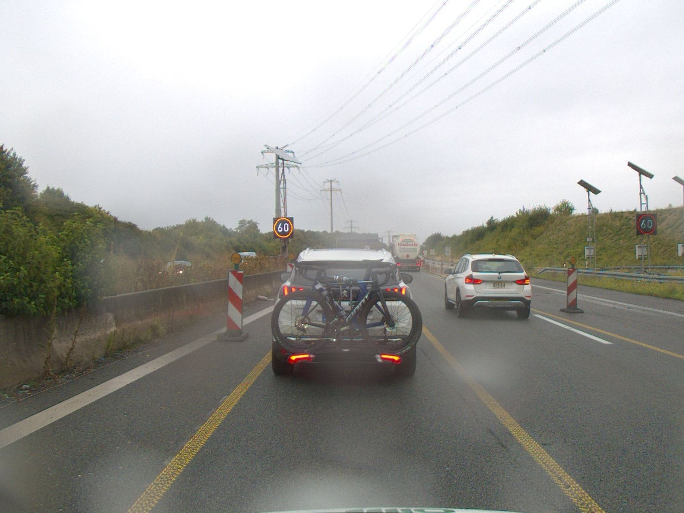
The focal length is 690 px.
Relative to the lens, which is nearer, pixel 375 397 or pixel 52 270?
pixel 375 397

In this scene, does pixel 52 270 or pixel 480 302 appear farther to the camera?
pixel 480 302

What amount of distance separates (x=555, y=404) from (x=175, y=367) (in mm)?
5007

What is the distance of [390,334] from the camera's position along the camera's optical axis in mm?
7968

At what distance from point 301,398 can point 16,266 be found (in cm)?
363

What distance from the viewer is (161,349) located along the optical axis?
11.1 meters

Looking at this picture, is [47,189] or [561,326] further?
[47,189]

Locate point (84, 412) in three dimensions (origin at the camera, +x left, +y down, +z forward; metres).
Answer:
(2.50, 1.44, 6.81)

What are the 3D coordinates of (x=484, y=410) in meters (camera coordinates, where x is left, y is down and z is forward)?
(-1.38, 1.43, 6.67)

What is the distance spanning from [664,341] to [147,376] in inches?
362

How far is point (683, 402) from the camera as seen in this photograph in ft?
23.6

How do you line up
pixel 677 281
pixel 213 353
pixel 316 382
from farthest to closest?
pixel 677 281
pixel 213 353
pixel 316 382

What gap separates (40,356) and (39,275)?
0.95 m

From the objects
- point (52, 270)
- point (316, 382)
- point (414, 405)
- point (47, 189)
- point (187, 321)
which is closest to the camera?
point (414, 405)

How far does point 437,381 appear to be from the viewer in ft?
27.6

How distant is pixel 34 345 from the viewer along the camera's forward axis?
8.40 m

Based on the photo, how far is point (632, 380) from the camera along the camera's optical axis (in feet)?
27.9

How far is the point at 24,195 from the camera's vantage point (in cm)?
6749

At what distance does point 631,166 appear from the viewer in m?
39.0

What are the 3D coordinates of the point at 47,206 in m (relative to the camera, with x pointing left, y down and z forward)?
(31.42, -5.10, 74.69)

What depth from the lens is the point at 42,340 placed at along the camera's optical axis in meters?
8.57

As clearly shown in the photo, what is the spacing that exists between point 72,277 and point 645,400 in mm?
7062

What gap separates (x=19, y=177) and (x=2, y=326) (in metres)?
68.0
